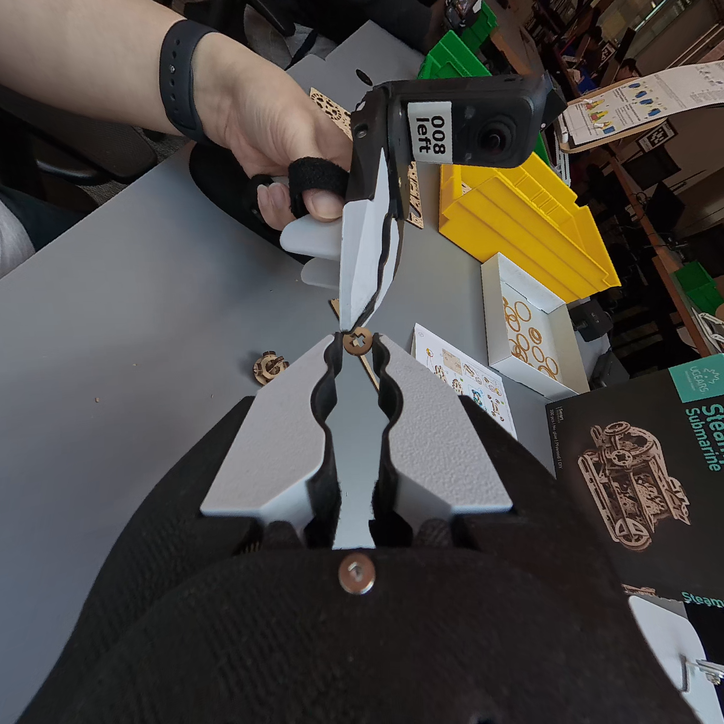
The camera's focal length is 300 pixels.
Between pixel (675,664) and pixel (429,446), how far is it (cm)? 51.9 cm.
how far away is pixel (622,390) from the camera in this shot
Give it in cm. 33.8 cm.
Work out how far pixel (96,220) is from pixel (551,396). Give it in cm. 50.6 cm.
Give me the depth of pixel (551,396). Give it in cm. 41.5 cm.
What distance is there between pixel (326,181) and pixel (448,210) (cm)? 30.2 cm.
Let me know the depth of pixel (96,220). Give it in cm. 20.5 cm.
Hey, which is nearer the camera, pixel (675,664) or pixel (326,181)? Pixel (326,181).
